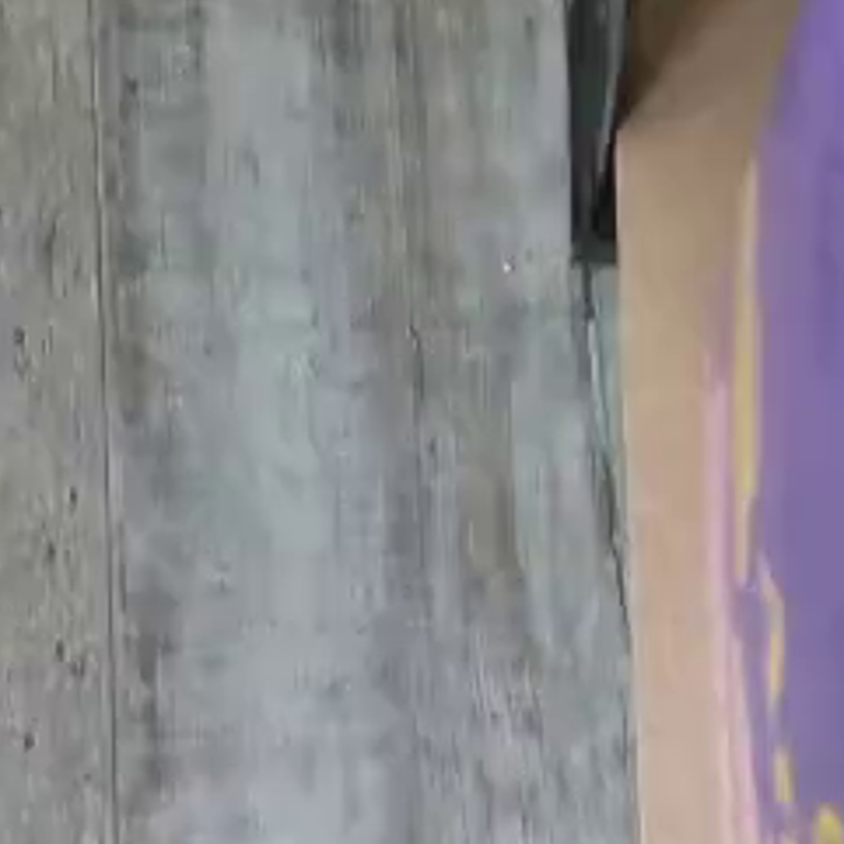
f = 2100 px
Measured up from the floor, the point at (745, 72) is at 7.5 cm.
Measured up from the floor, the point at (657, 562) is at 7.3 cm.
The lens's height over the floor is 37.8 cm.
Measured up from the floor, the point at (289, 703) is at 0.0 cm.
